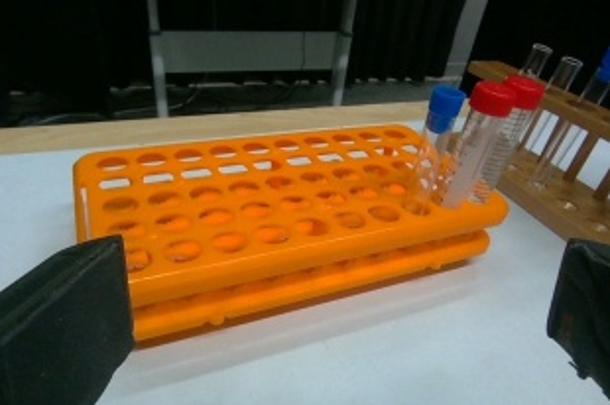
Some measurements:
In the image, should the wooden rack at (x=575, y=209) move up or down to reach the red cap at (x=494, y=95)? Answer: Up
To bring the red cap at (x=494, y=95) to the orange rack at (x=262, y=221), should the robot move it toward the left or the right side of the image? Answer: Left
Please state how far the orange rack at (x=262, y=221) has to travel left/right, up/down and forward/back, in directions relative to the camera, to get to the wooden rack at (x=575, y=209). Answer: 9.4 inches right, then 0.5 inches up, then 4.5 inches forward
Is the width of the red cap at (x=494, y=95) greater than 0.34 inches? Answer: Yes
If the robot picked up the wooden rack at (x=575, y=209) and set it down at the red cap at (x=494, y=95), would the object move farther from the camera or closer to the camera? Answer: Closer
